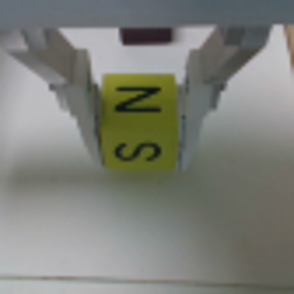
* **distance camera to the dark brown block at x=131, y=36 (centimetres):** 24.7
